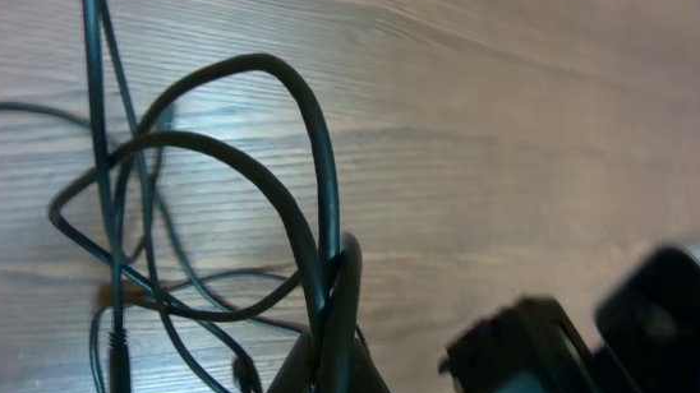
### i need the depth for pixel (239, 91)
32.4 cm

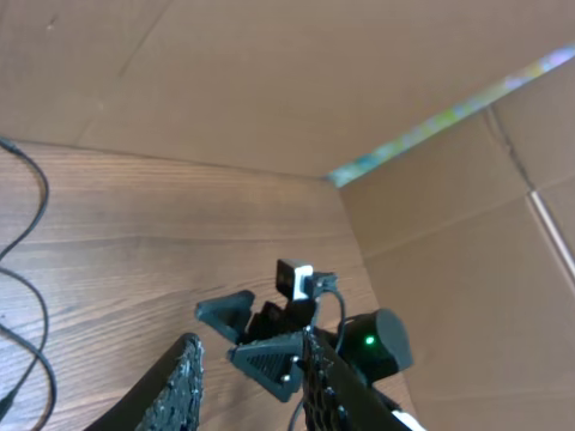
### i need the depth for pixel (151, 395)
6.1 cm

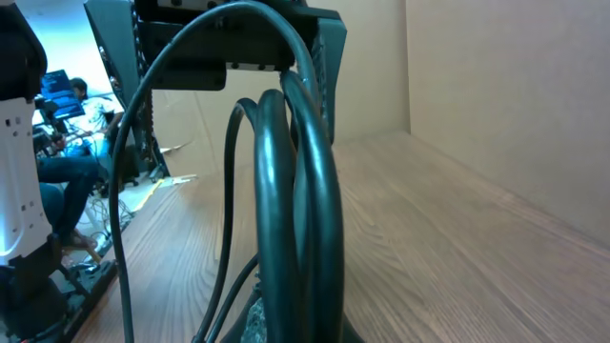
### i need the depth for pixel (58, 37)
295.6 cm

